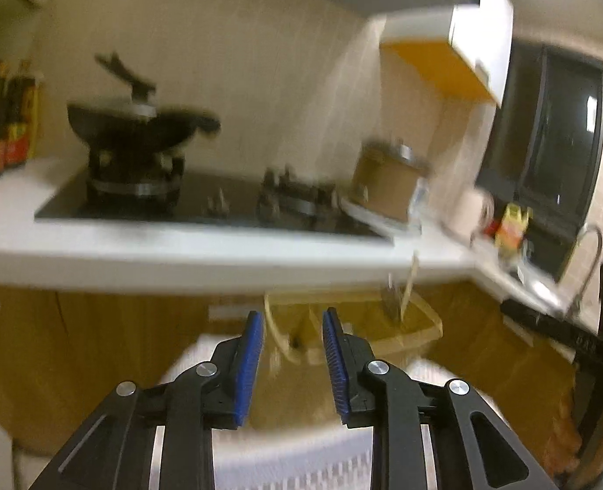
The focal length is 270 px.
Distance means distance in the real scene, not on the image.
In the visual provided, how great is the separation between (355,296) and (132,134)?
0.42 m

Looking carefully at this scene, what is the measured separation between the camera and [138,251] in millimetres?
278

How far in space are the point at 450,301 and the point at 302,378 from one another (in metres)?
0.83

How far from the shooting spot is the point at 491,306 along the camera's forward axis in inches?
27.44

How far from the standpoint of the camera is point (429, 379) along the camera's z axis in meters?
0.36

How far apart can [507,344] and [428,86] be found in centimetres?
118.7

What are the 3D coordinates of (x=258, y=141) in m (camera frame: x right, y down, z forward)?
(-0.145, -0.351, 0.859)

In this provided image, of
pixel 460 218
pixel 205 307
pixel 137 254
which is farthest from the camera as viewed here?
pixel 460 218

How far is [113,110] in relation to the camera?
1.019 ft

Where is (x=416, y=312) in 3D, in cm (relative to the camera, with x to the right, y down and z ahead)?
(13.5, 7.9, 28.8)

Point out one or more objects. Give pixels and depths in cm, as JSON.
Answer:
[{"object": "basket", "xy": [382, 334], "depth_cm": 27.7}]

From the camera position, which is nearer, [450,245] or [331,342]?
[331,342]

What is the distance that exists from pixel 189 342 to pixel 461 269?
73.8 centimetres

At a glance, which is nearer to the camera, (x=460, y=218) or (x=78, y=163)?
(x=78, y=163)

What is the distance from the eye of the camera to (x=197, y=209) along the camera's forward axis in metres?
0.44

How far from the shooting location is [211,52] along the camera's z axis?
2.084 ft

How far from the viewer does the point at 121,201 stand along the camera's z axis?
14.89 inches

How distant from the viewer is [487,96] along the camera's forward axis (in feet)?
2.84
